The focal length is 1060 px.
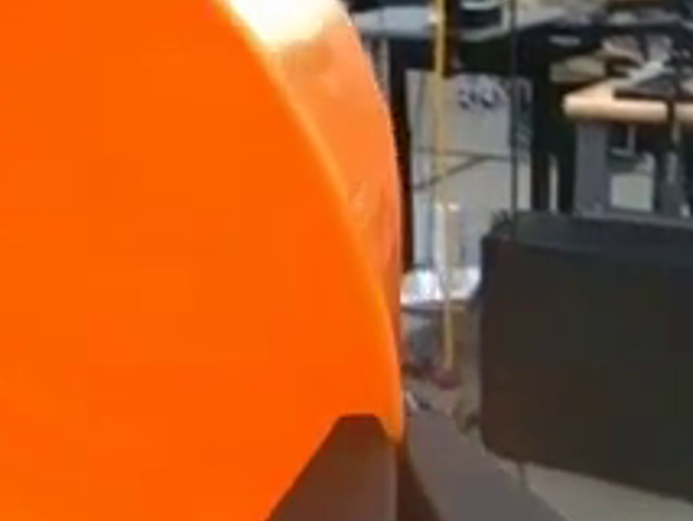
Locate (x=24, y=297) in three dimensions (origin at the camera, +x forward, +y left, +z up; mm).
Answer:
(163, 51, -6)

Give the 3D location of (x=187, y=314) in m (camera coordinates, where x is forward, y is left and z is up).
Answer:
(0.155, 0.024, -0.008)

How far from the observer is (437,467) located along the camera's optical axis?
91 millimetres

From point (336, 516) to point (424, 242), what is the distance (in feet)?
11.387

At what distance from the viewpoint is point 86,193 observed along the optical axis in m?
0.155

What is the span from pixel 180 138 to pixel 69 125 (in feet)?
0.061

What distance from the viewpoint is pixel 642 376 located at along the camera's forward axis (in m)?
2.456

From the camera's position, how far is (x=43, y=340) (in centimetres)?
16.4

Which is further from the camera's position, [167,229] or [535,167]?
[535,167]

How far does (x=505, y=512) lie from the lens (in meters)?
0.082

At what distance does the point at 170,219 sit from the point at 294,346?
0.026 metres

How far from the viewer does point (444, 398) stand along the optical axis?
9.638 feet

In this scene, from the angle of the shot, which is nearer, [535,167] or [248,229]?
[248,229]

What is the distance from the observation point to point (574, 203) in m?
2.853

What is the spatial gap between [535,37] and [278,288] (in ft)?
9.918

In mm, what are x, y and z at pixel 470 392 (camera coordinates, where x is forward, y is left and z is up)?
(2913, -334, -362)

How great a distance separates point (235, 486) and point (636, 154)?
2.836m

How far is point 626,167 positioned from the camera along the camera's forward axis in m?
2.867

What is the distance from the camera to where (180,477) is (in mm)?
156

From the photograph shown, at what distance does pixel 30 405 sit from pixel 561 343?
7.968 ft
